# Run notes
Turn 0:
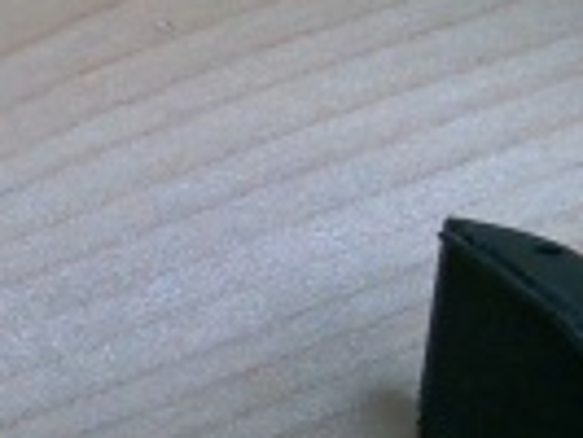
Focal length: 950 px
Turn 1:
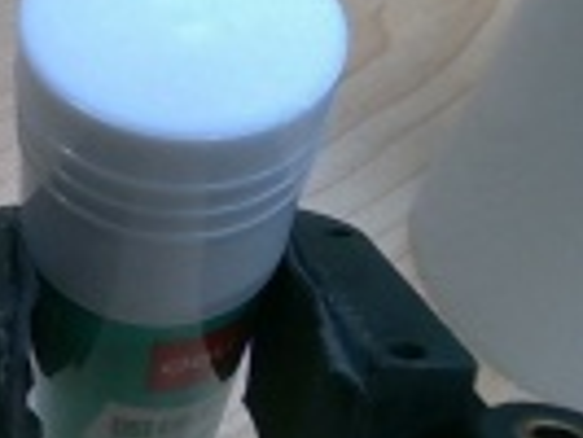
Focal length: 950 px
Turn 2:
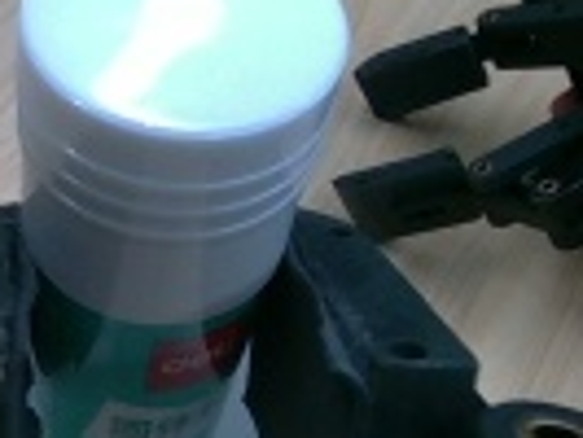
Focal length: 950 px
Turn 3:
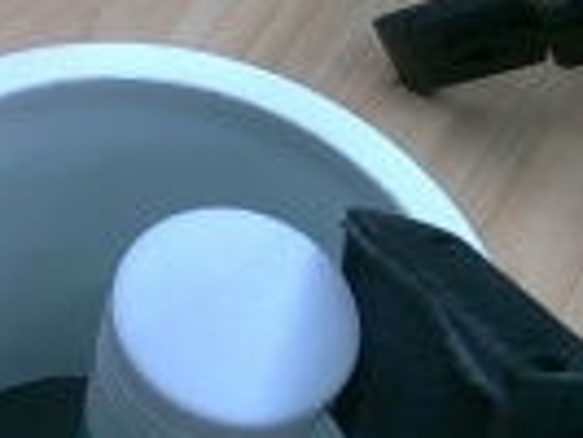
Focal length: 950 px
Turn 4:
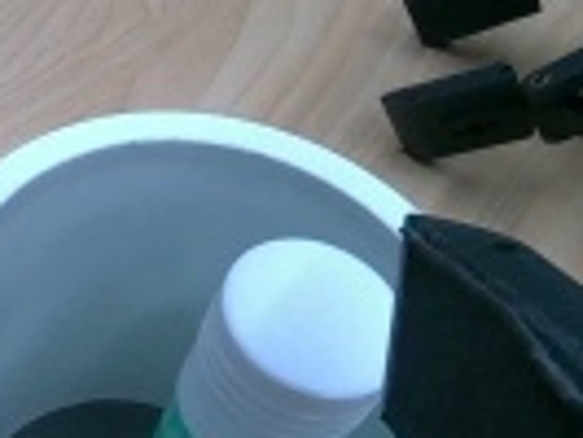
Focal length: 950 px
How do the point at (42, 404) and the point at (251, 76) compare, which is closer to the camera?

When the point at (42, 404) and the point at (251, 76) are compared by distance to the camera, the closer is the point at (42, 404).

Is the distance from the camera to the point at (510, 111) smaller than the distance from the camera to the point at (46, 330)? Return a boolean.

False

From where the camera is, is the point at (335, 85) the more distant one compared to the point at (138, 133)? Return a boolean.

True

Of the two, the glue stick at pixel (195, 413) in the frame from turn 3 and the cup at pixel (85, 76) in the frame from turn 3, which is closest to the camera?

Of the two, the glue stick at pixel (195, 413) in the frame from turn 3 and the cup at pixel (85, 76) in the frame from turn 3, the one nearest the camera is the glue stick.

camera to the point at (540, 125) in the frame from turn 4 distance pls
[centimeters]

The point at (540, 125) in the frame from turn 4 has a depth from the camera of 30 centimeters.

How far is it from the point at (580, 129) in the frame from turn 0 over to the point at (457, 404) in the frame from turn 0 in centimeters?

As the crow flies, the point at (580, 129) in the frame from turn 0 to the point at (457, 404) in the frame from turn 0 is 6 centimeters.

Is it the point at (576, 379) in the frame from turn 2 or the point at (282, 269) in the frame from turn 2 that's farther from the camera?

Of the pair the point at (576, 379) in the frame from turn 2 and the point at (282, 269) in the frame from turn 2, the one farther out is the point at (576, 379) in the frame from turn 2.

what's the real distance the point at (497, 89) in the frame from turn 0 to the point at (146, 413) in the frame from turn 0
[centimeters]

Straight-line distance, the point at (497, 89) in the frame from turn 0 to the point at (146, 413) in the frame from turn 0: 7 centimeters.

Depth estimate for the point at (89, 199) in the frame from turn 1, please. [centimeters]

Relative to the camera, the point at (89, 199) in the frame from turn 1 sits at a depth of 8 centimeters.

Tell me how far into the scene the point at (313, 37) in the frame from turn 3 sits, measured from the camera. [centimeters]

The point at (313, 37) in the frame from turn 3 is at a depth of 29 centimeters.

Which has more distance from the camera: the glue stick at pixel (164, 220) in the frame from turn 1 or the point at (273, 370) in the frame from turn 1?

Looking at the point at (273, 370) in the frame from turn 1 and the glue stick at pixel (164, 220) in the frame from turn 1, the one further back is the point at (273, 370) in the frame from turn 1.

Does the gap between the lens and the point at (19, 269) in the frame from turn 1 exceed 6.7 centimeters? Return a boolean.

True

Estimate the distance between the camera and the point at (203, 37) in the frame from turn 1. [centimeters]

From the lens, the point at (203, 37) in the frame from turn 1 is about 8 centimeters away.

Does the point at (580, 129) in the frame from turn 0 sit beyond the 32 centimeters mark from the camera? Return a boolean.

False

